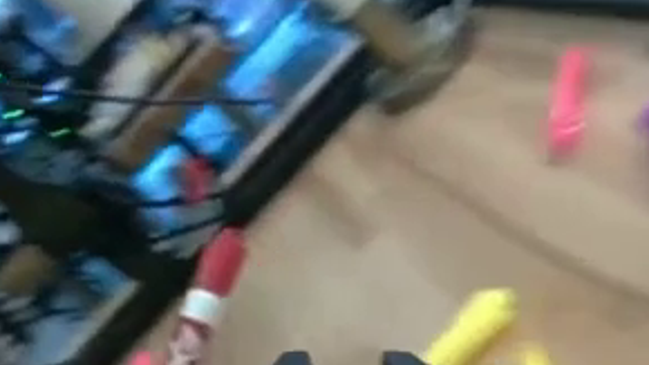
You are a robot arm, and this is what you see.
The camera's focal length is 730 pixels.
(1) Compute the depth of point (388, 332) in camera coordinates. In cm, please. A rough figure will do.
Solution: around 39 cm
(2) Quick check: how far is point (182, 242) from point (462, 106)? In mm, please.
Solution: around 299 mm
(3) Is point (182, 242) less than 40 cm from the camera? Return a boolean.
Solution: false
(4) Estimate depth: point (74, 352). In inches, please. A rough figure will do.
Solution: around 28 in
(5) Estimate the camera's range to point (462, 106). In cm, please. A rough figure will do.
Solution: around 52 cm
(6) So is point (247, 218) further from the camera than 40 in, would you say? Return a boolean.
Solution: false
